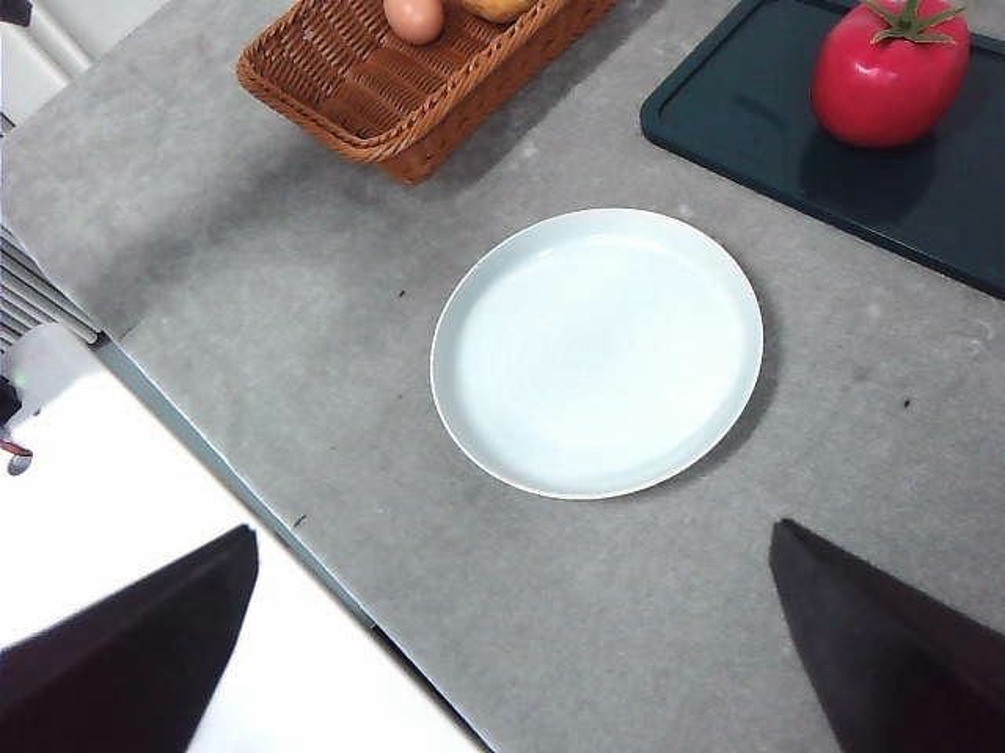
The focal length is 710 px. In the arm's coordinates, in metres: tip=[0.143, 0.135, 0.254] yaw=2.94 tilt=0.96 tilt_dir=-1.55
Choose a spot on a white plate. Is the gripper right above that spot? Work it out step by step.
White plate: pixel (599, 344)
Where the gripper would land: (667, 710)
Gap right in the image ≈ -0.016 m
Gap up in the image ≈ 0.191 m
Image right, in the arm's axes = (cos(yaw), sin(yaw)) = (cos(2.94), sin(2.94)) = (-0.980, 0.200)
Image up, in the arm's axes = (-sin(yaw), cos(yaw)) = (-0.200, -0.980)
Move = gap right * image right + gap up * image up = -0.016 * (-0.980, 0.200) + 0.191 * (-0.200, -0.980) = (-0.023, -0.190) m
Target = tip + move = (0.143, 0.135) + (-0.023, -0.190) = (0.120, -0.055) m
Distance to move = sqrt((-0.023)^2 + (-0.190)^2) = 0.191 m
Lined up (within 0.02 m)? 0.191 >= 0.02, so no
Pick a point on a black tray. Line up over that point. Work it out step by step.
Black tray: pixel (730, 110)
Where the gripper would land: (667, 710)
Gap right in the image ≈ 0.081 m
Gap up in the image ≈ 0.350 m
Image right, in the arm's axes = (cos(yaw), sin(yaw)) = (cos(2.94), sin(2.94)) = (-0.980, 0.200)
Image up, in the arm's axes = (-sin(yaw), cos(yaw)) = (-0.200, -0.980)
Move = gap right * image right + gap up * image up = 0.081 * (-0.980, 0.200) + 0.350 * (-0.200, -0.980) = (-0.149, -0.327) m
Target = tip + move = (0.143, 0.135) + (-0.149, -0.327) = (-0.006, -0.192) m
Distance to move = sqrt((-0.149)^2 + (-0.327)^2) = 0.359 m
Lined up to begin with (within 0.02 m)? 0.359 >= 0.02, so no
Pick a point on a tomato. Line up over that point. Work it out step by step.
Tomato: pixel (891, 66)
Where the gripper would land: (667, 710)
Gap right in the image ≈ 0.153 m
Gap up in the image ≈ 0.291 m
Image right, in the arm's axes = (cos(yaw), sin(yaw)) = (cos(2.94), sin(2.94)) = (-0.980, 0.200)
Image up, in the arm's axes = (-sin(yaw), cos(yaw)) = (-0.200, -0.980)
Move = gap right * image right + gap up * image up = 0.153 * (-0.980, 0.200) + 0.291 * (-0.200, -0.980) = (-0.208, -0.255) m
Target = tip + move = (0.143, 0.135) + (-0.208, -0.255) = (-0.065, -0.120) m
Distance to move = sqrt((-0.208)^2 + (-0.255)^2) = 0.329 m
Lined up to begin with (within 0.02 m)? 0.329 >= 0.02, so no
